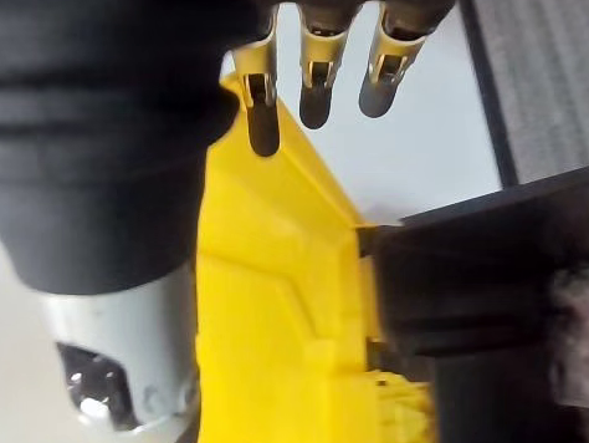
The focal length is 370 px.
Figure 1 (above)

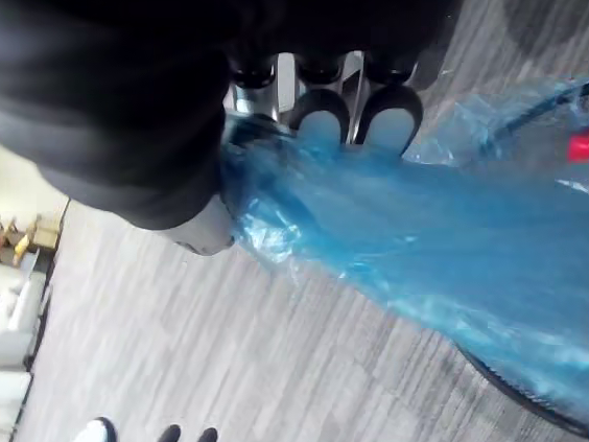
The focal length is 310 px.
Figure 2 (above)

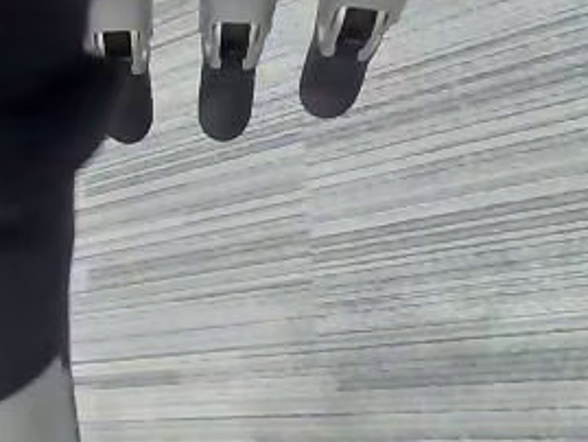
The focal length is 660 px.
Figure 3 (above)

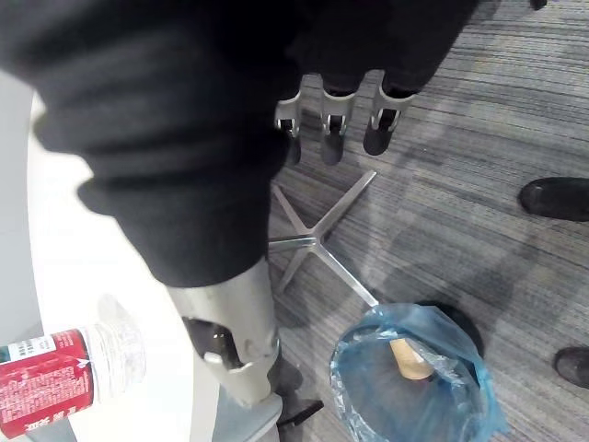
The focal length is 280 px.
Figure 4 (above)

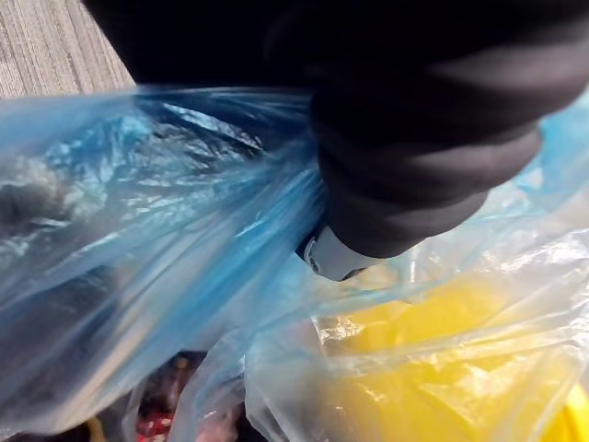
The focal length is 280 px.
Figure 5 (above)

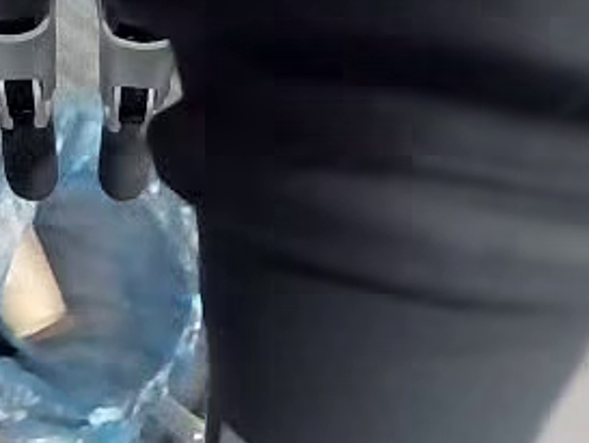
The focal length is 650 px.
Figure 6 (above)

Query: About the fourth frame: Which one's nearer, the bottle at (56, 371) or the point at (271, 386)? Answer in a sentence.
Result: Of the bottle at (56, 371) and the point at (271, 386), the shallower in depth is the point at (271, 386).
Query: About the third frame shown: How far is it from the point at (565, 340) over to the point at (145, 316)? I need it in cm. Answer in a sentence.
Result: A straight line from the point at (565, 340) to the point at (145, 316) would be 38.4 cm long.
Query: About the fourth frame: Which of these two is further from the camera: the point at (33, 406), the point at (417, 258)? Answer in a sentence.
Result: In terms of distance to the camera, between the point at (33, 406) and the point at (417, 258) the larger belongs to the point at (417, 258).
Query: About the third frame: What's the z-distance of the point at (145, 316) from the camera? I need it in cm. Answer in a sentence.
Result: Along the camera's viewing axis, the point at (145, 316) is 70.4 cm out.
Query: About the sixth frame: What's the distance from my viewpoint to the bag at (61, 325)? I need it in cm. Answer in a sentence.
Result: The bag at (61, 325) is at a depth of 55.0 cm.
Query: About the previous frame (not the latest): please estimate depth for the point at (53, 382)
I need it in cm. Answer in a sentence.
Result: Along the camera's viewing axis, the point at (53, 382) is 11.3 cm out.
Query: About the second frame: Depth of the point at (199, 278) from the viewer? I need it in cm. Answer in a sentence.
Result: The point at (199, 278) lies at roughly 121.8 cm from the camera.
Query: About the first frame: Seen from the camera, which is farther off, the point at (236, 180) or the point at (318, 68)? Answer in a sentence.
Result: Ranking the point at (236, 180) and the point at (318, 68) by depth, the farther comes out as the point at (236, 180).
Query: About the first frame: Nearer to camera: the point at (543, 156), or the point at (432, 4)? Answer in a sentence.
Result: Of the point at (543, 156) and the point at (432, 4), nearest the camera position is the point at (432, 4).
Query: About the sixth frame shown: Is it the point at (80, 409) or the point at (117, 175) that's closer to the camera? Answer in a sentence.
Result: Checking the point at (80, 409) against the point at (117, 175), the one with less depth is the point at (117, 175).
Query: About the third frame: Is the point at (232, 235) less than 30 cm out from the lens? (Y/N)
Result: N
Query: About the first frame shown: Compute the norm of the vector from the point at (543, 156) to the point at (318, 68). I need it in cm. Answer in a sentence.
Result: The actual distance between the point at (543, 156) and the point at (318, 68) is close to 59.4 cm.
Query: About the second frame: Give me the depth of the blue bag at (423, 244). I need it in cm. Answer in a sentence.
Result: The scene depth at the blue bag at (423, 244) is 8.6 cm.
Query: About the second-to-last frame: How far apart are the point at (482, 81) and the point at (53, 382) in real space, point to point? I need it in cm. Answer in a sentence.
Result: A straight line from the point at (482, 81) to the point at (53, 382) would be 18.5 cm long.
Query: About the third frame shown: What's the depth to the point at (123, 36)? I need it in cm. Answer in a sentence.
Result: From where the picture was taken, the point at (123, 36) is about 12.8 cm away.
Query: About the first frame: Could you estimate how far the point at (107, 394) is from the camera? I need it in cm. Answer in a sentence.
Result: The z-distance from the camera to the point at (107, 394) is 6.1 cm.
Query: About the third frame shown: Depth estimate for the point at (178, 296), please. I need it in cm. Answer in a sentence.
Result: Measured from the camera, the point at (178, 296) is 69.4 cm away.
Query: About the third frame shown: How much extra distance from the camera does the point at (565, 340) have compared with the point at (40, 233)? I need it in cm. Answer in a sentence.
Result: Behind the point at (40, 233), at a greater camera distance, sits the point at (565, 340), by 52.4 cm.
